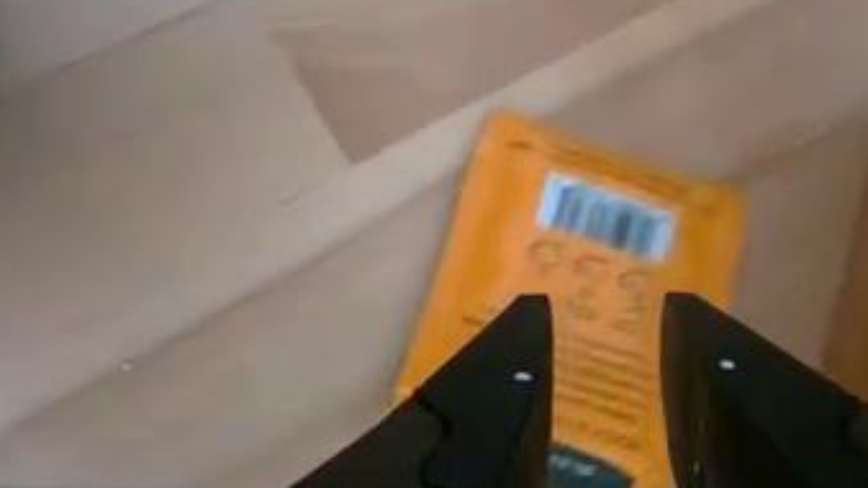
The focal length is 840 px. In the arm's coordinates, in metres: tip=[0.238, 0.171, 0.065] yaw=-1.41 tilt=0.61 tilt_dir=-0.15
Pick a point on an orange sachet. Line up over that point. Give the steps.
Orange sachet: pixel (579, 296)
Spot straight below the gripper: (489, 355)
Error right in the image ~ 0.019 m
Error up in the image ~ 0.013 m
Image right, in the arm's axes = (cos(yaw), sin(yaw)) = (cos(-1.41), sin(-1.41)) = (0.160, -0.987)
Image up, in the arm's axes = (-sin(yaw), cos(yaw)) = (0.987, 0.160)
Move = error right * image right + error up * image up = 0.019 * (0.160, -0.987) + 0.013 * (0.987, 0.160) = (0.016, -0.017) m
Target = tip + move = (0.238, 0.171) + (0.016, -0.017) = (0.254, 0.154) m
Distance to move = sqrt(0.016**2 + (-0.017)**2) = 0.023 m
Lined up to begin with (within 0.02 m)? 0.023 >= 0.02, so no
